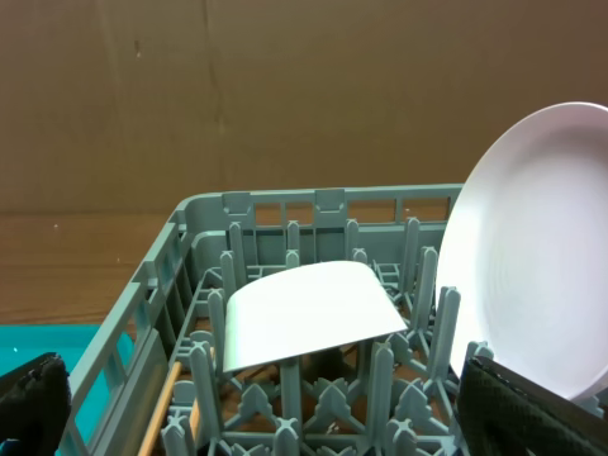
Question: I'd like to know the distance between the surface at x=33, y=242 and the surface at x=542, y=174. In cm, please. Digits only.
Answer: 61.6

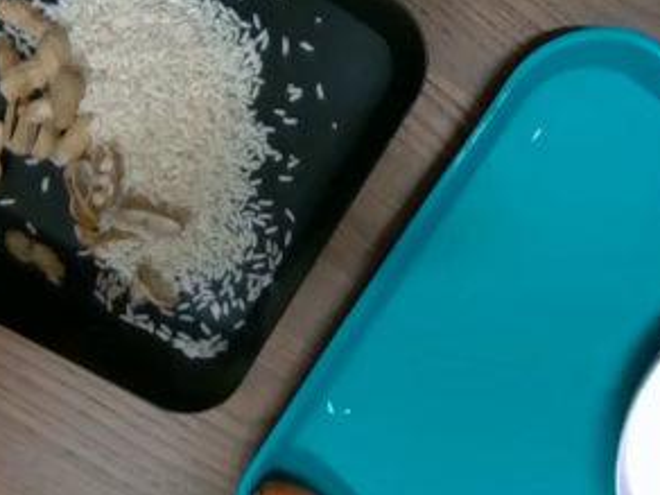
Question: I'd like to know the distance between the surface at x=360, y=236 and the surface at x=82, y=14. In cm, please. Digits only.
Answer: 14.5

